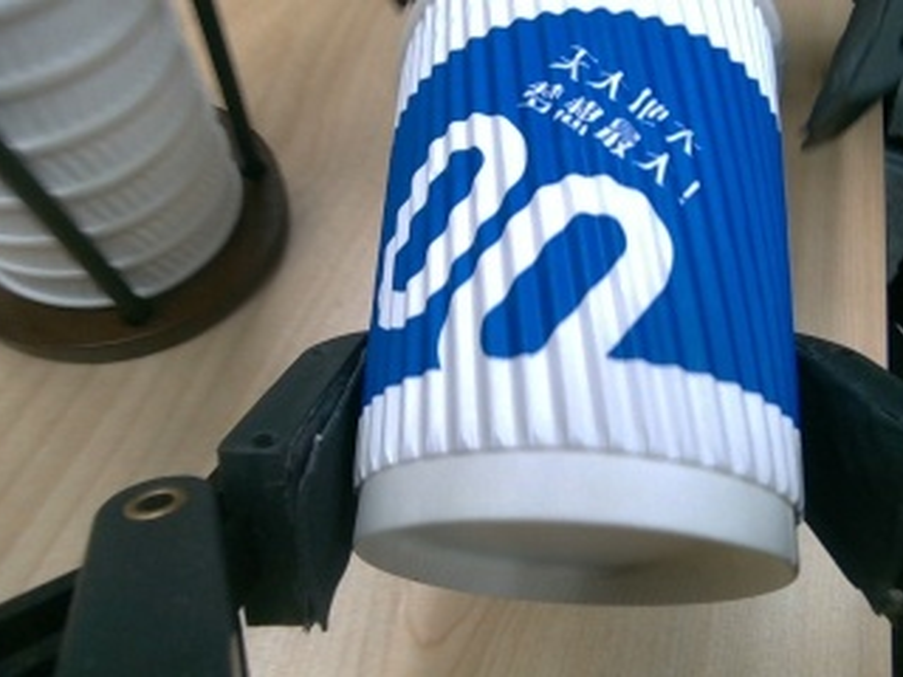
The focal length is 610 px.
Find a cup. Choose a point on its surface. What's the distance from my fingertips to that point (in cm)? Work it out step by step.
Where the fingertips would meet: pixel (564, 373), depth ≈ 11.2 cm
Cup: pixel (577, 466), depth ≈ 5.4 cm
Forward = object depth - fingertip depth = 5.4 - 11.2 = -5.8 cm
Right of the fingertips ≈ -0.4 cm
Down from the fingertips ≈ 0.5 cm
Total distance = √(forward² + right² + down²) = √((-5.8)² + (-0.4)² + 0.5²) = 5.8 cm
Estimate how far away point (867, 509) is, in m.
0.07
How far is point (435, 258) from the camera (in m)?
0.07
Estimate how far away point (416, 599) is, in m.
0.16
